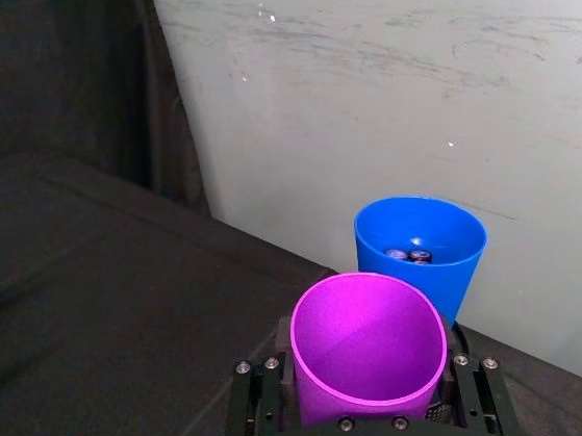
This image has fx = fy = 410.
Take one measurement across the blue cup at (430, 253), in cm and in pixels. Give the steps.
True size ≈ 6.2 cm
Edge pixels: (356, 216), (472, 274)
Size in the image = √((472 − 356)² + (274 − 216)²) = 130 px
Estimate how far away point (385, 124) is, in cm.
63.1
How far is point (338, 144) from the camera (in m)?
0.706
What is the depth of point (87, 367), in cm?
33.7
